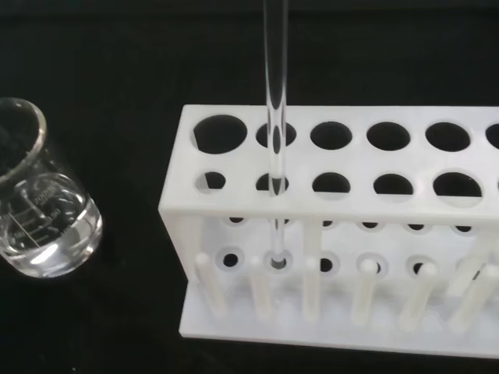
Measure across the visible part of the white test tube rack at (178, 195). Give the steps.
Physical size: about 13.3 cm
Opposite edges: (328, 347), (329, 106)
Size in the image = sqrt((329 - 328)^2 + (347 - 106)^2) = 241 px
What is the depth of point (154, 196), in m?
0.340
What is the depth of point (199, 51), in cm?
43.2
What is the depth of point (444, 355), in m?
0.260
